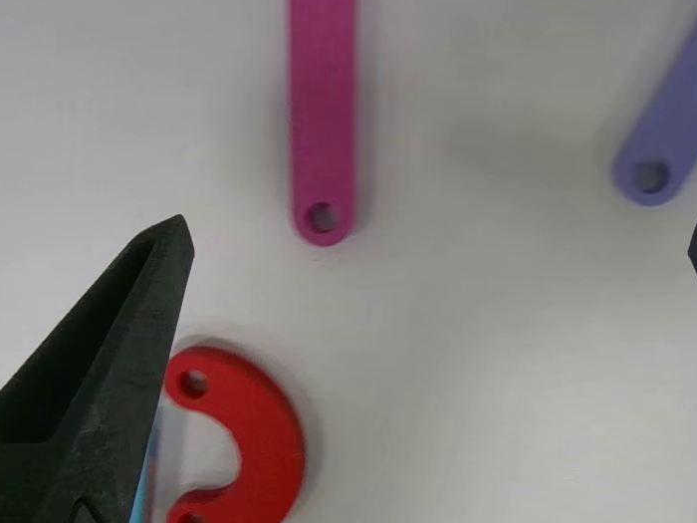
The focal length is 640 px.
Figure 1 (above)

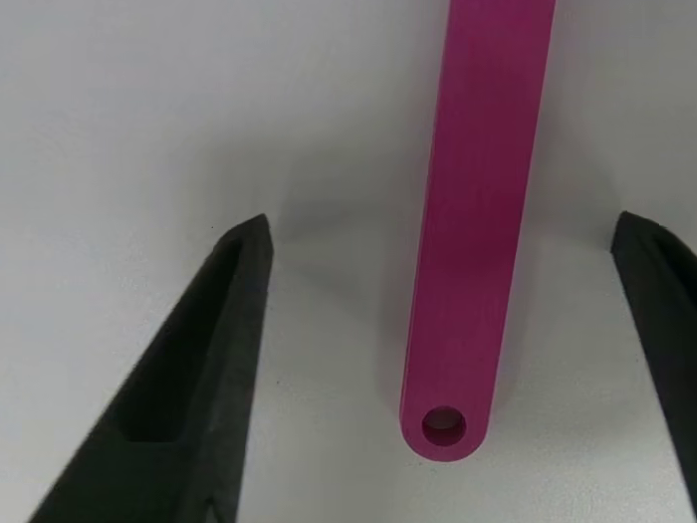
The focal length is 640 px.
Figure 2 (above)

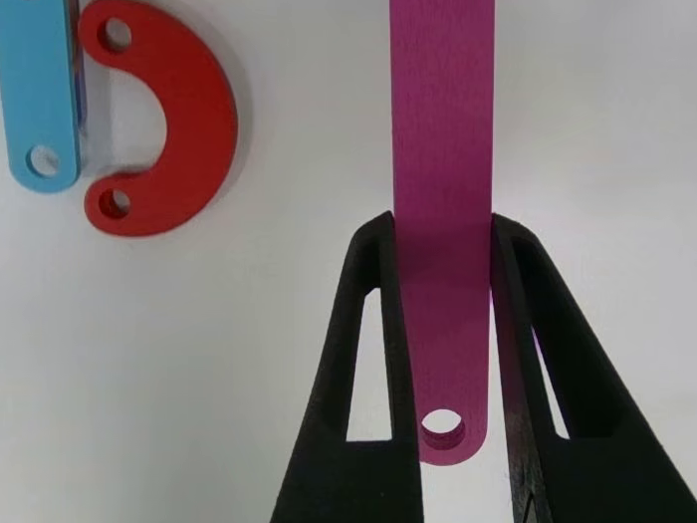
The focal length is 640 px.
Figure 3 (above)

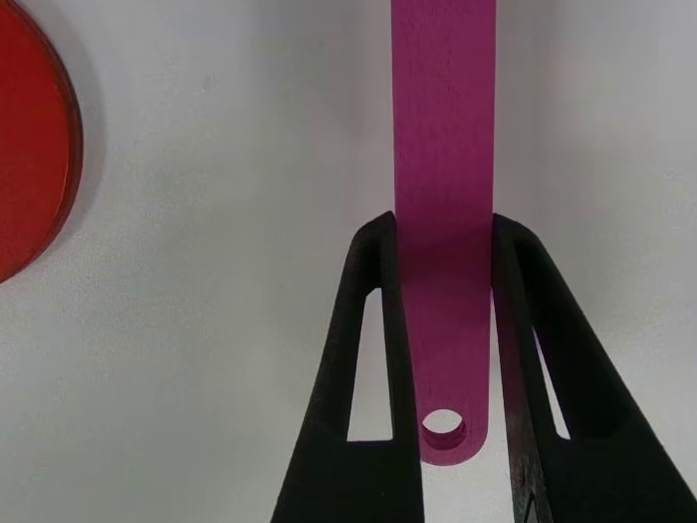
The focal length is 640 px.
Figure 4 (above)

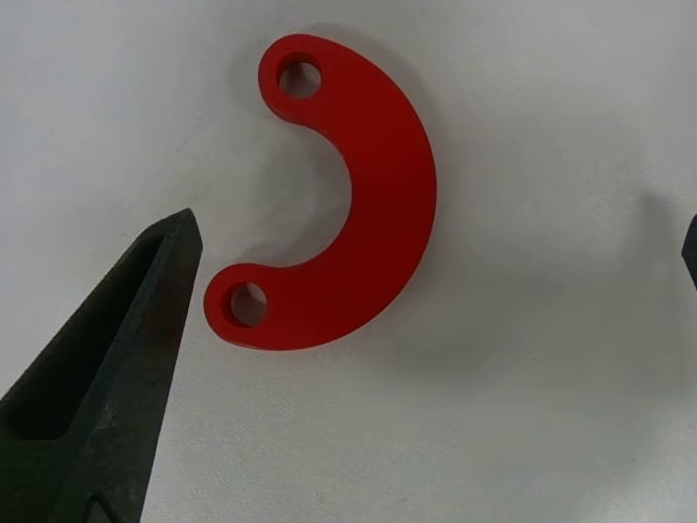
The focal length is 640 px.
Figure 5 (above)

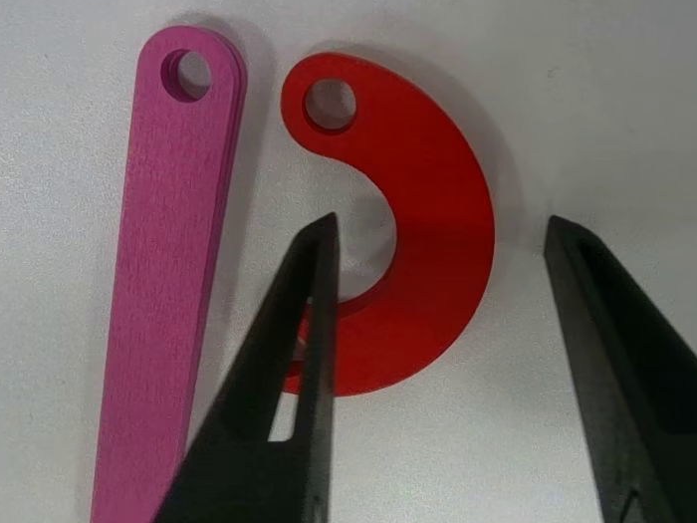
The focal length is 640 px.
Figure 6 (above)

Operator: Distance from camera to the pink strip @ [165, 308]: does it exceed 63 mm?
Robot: Yes.
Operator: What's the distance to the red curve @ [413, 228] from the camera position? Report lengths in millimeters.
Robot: 122 mm.
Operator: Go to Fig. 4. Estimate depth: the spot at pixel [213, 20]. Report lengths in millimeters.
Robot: 136 mm.
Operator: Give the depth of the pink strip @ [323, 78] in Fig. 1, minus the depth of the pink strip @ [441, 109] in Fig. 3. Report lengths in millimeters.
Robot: 64 mm.
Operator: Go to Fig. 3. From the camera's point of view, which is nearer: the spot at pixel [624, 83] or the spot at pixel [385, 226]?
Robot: The spot at pixel [385, 226].
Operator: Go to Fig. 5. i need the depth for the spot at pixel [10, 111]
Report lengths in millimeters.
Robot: 153 mm.
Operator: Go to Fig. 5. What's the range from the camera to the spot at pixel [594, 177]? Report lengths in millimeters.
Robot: 136 mm.
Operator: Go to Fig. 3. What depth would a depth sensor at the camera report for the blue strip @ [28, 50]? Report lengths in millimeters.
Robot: 188 mm.
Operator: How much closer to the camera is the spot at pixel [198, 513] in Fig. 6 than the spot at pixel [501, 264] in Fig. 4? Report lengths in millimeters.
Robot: 39 mm.
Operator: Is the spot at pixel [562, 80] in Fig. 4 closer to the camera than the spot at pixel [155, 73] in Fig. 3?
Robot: Yes.
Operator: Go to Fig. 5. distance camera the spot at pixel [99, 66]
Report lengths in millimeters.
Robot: 151 mm.
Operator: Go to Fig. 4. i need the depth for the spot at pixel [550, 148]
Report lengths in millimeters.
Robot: 142 mm.
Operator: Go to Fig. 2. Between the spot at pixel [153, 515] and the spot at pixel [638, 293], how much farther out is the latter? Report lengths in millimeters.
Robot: 37 mm.
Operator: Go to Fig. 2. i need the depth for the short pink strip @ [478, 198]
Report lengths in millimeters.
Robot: 118 mm.
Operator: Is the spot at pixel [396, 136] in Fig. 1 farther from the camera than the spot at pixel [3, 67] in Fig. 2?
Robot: Yes.
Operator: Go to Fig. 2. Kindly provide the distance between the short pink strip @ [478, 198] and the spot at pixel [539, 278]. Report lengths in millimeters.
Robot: 24 mm.
